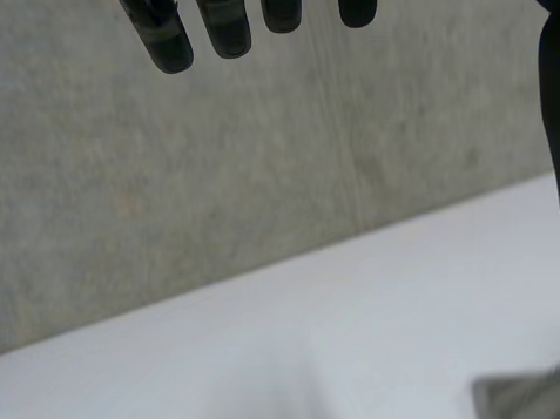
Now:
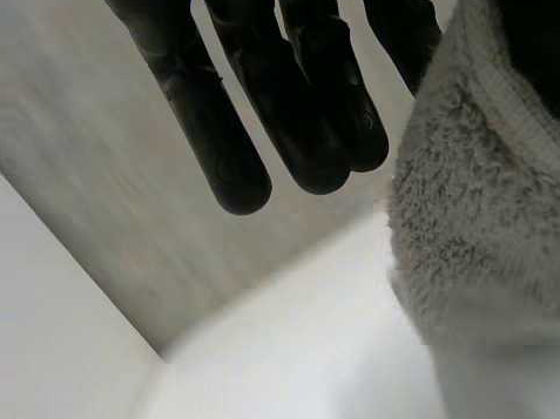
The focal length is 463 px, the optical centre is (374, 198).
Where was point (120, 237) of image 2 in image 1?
out of view
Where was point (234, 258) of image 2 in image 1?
[78, 284]
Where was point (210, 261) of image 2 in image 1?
[50, 281]
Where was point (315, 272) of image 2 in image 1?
[158, 327]
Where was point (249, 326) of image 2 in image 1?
[64, 371]
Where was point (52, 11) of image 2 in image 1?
out of view
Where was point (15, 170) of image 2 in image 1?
out of view
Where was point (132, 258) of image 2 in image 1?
out of view
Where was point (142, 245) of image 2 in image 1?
out of view
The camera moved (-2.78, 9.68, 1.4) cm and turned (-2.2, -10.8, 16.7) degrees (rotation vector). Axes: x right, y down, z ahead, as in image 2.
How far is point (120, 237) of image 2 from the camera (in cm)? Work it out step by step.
Same point in image 1: out of view, so can't triangulate
Estimated depth ≈ 62.7 cm
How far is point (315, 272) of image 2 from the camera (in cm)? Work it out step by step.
Same point in image 1: (158, 327)
Lens distortion: small
Without the rotation = (158, 327) rotated by (2.2, 10.8, -16.7) degrees = (297, 342)
Disparity in y = 342 - 272 = 70 px
Pixels from centre = 342 - 198 = 144 px
Depth = (focal length · move down - pixels from centre · move ahead) / disparity = (463 · 9.68 - 144 · 1.4) / 70 = (4481.84 - 201.6) / 70 = 4280.24 / 70 = 61.1 cm
